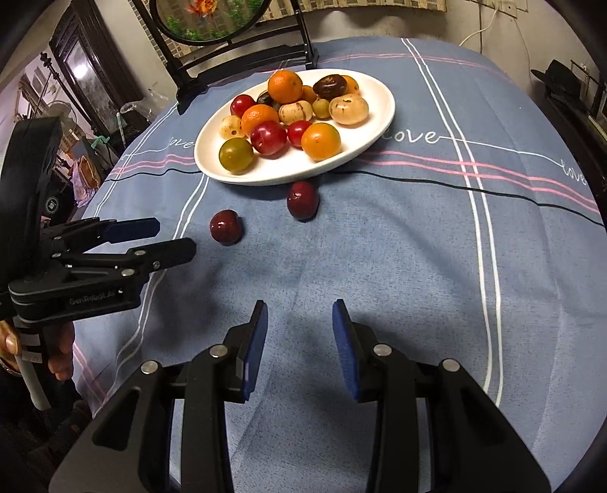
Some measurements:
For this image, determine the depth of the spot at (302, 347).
149 millimeters
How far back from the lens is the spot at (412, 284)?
147 millimeters
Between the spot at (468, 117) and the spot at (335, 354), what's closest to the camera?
the spot at (335, 354)
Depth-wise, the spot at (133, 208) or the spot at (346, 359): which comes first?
the spot at (346, 359)
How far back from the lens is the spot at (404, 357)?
70 millimeters
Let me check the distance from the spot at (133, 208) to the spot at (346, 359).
371 millimeters
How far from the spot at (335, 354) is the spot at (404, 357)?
79 millimeters
